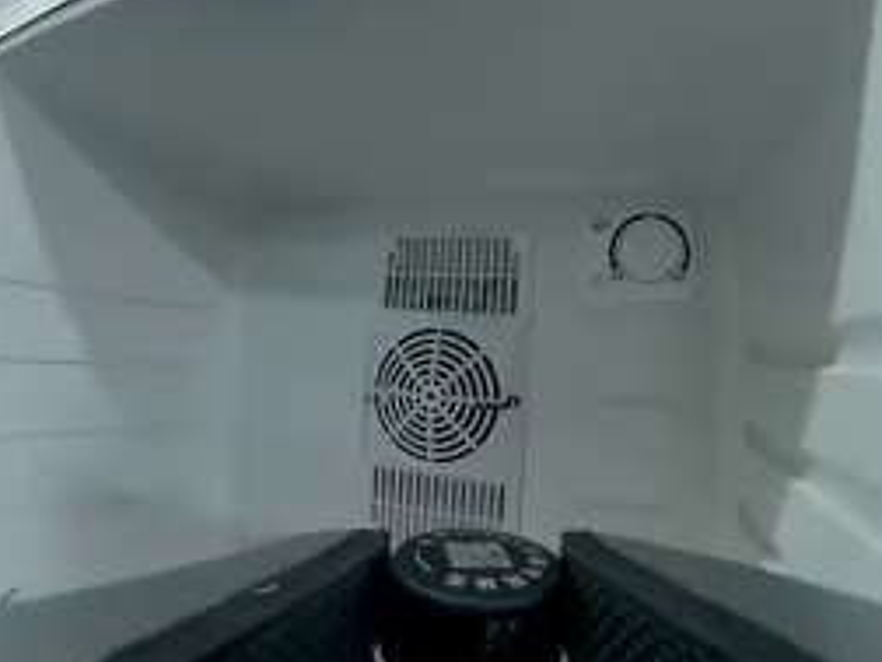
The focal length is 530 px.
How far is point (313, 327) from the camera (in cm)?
35.8
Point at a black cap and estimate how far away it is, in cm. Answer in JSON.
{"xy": [474, 600], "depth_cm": 8.4}
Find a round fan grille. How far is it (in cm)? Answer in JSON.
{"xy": [435, 394], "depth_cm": 31.5}
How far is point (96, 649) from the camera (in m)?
0.05
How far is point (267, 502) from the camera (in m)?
0.35
